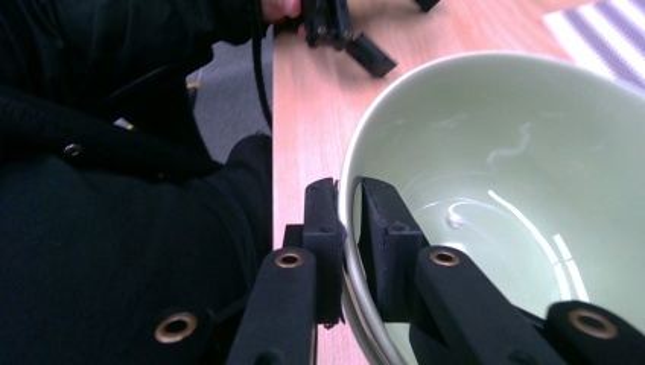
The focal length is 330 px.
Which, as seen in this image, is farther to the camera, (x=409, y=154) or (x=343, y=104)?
(x=343, y=104)

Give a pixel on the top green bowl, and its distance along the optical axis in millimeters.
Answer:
(502, 152), 143 millimeters

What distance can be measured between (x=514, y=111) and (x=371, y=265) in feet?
0.293

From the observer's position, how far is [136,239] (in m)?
0.237

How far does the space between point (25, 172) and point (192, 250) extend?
0.126 metres

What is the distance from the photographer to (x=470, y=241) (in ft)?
0.505

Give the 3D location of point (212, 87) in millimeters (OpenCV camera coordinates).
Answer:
(-518, -457, 1566)

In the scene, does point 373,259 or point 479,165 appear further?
point 479,165

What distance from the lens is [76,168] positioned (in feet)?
0.876

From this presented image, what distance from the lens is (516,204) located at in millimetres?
150

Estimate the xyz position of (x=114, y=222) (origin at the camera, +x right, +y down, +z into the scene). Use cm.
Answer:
(-14.7, 2.8, 23.4)

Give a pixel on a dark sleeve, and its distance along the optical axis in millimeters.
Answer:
(114,228), 231 millimeters

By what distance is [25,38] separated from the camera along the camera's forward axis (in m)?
0.307

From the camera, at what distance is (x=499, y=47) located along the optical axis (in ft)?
0.879

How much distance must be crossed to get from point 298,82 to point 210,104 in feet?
4.266

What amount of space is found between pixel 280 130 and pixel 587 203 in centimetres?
22.1

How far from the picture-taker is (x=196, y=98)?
1548mm

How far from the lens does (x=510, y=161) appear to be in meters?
0.144
